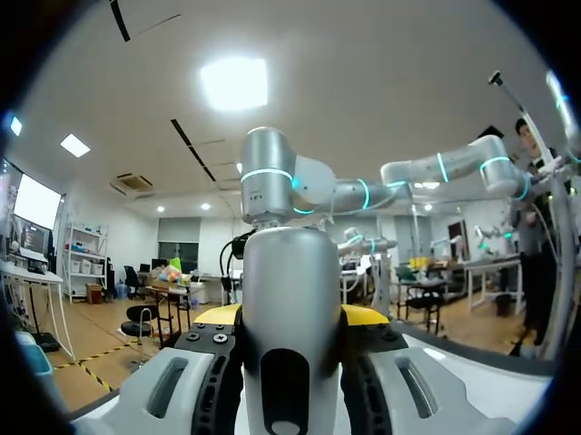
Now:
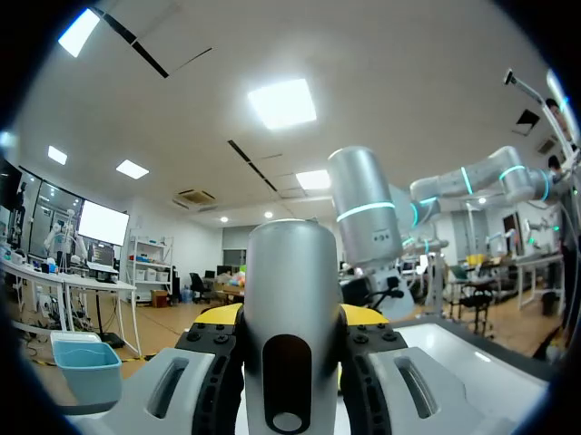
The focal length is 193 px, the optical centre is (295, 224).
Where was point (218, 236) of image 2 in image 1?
[154, 227]
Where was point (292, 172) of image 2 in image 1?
[233, 161]
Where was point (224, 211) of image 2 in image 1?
[161, 200]
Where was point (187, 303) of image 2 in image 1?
[122, 299]
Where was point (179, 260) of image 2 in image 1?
[113, 251]
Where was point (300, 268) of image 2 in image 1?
moved
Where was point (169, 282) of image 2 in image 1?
[103, 275]
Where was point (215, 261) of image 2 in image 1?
[150, 254]
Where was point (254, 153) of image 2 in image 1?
[196, 136]
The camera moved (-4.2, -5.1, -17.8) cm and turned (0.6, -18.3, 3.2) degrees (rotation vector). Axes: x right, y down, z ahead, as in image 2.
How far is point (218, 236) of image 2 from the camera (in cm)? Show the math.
Same point in image 1: (154, 227)
Lens distortion: too large to triangulate
Depth by eye ~ 597.5 cm
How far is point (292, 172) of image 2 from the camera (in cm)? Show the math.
Same point in image 1: (233, 161)
Lens distortion: small
With the camera's turn undone = (233, 161) rotated by (-0.6, 18.3, -3.2) degrees = (294, 168)
Parallax in y = 168 - 172 = -4 px, too small to triangulate
Depth by eye ~ 320.8 cm
